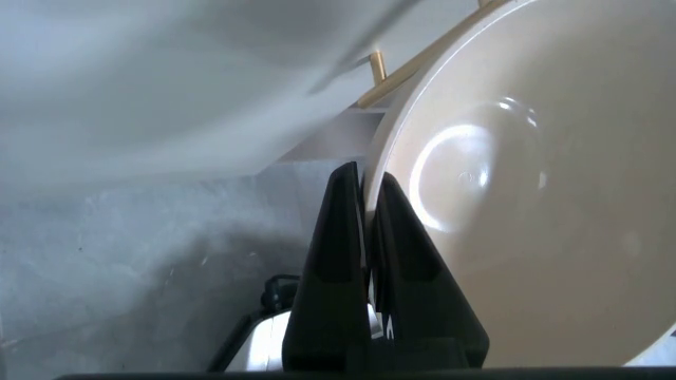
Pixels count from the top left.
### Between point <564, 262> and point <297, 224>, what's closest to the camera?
Point <564, 262>

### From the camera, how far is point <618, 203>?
16.8 centimeters

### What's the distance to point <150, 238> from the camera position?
68.2 centimeters

